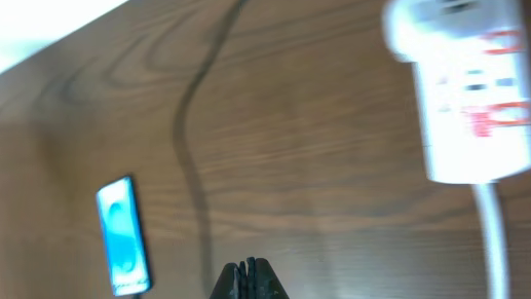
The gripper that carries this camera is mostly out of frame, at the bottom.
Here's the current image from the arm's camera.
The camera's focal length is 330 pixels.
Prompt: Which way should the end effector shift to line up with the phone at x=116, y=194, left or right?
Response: Left.

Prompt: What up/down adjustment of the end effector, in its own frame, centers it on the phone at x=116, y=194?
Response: Down 16.4 cm.

